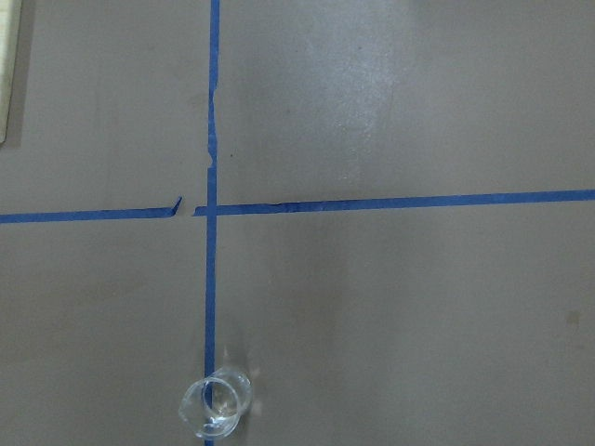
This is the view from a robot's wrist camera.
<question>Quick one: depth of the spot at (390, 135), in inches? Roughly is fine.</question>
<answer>17 in</answer>
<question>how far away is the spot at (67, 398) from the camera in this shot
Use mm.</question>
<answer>429 mm</answer>
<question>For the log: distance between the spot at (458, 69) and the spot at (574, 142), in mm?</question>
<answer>130 mm</answer>
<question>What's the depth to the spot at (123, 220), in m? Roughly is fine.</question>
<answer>0.45 m</answer>
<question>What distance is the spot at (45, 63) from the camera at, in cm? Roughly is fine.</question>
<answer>49 cm</answer>
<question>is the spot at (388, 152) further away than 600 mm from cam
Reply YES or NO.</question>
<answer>NO</answer>
